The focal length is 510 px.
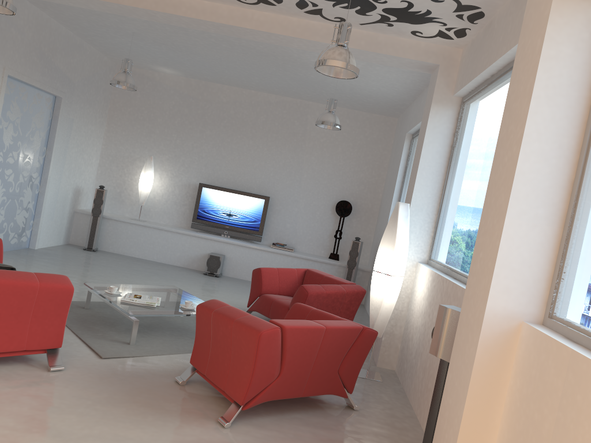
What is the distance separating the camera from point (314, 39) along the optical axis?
17.9 feet

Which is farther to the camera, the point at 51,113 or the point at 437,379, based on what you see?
the point at 51,113

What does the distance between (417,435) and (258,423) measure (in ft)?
4.16

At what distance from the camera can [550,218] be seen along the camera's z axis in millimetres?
2668

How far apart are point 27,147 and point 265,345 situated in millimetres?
6018

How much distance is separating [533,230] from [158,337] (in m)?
3.66

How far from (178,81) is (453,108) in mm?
6101

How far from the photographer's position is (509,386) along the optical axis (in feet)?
8.83

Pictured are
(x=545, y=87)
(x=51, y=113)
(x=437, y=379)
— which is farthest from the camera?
(x=51, y=113)

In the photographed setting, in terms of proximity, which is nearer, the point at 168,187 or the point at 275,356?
the point at 275,356

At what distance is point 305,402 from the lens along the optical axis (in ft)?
13.6

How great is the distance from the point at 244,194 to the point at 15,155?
12.6ft

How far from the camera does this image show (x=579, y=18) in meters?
2.63

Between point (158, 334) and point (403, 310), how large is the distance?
2565mm

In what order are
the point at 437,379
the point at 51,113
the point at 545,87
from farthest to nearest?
the point at 51,113
the point at 437,379
the point at 545,87

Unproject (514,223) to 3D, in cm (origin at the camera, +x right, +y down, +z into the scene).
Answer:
(115, 1, 268)

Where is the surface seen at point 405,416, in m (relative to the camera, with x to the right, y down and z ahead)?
(0.92, 1.63, 4.28)

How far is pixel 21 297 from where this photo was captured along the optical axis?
3.60m

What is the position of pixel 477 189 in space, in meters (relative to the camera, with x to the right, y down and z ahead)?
(1.54, -0.27, 4.34)

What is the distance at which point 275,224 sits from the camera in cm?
985

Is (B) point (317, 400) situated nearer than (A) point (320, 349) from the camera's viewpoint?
No

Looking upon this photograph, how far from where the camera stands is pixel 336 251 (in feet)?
31.5

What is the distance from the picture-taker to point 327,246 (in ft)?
32.2
